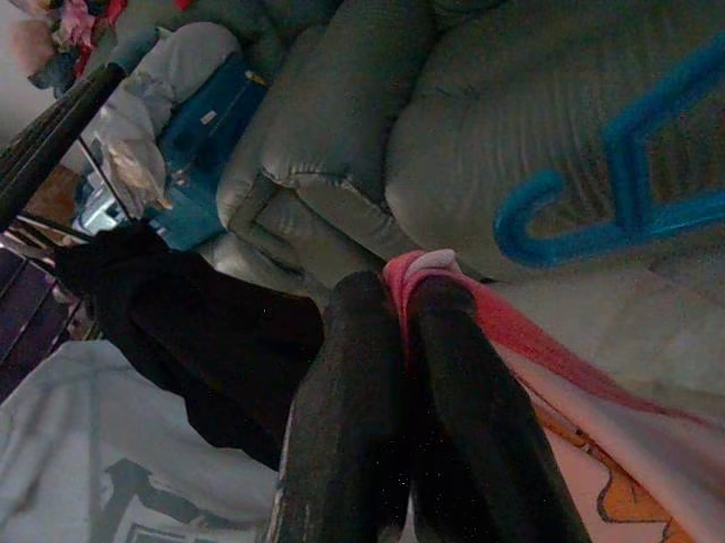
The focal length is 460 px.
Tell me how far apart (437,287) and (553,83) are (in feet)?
2.100

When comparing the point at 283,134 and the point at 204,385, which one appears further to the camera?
the point at 283,134

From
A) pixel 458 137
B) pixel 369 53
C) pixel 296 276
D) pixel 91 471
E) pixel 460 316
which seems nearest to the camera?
pixel 460 316

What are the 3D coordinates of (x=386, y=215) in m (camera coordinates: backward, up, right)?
(-0.814, 0.098, 0.042)

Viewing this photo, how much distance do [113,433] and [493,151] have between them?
583mm

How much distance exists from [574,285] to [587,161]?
1.329 ft

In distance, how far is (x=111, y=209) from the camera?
1176 mm

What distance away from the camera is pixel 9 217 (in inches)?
15.66

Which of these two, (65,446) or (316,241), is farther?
(316,241)

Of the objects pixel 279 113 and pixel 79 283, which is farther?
pixel 279 113

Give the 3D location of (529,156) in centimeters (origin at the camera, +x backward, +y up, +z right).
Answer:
(-61.3, 15.4, 22.6)

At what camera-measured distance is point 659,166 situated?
21.61 inches

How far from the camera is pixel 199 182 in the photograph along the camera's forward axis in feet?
3.247

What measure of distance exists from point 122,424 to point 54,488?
0.103 metres

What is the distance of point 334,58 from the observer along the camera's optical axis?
0.867 meters

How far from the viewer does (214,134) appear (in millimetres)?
1048

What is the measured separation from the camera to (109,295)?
39.0 centimetres

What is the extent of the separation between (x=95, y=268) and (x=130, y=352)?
8.5 cm

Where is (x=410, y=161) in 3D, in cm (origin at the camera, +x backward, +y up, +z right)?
(-74.5, 17.9, 7.7)

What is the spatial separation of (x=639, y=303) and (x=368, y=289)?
0.902 m

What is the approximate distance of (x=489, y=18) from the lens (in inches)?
34.09

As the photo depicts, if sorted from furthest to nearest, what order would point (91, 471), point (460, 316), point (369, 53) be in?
point (369, 53), point (91, 471), point (460, 316)

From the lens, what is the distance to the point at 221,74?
1112 mm
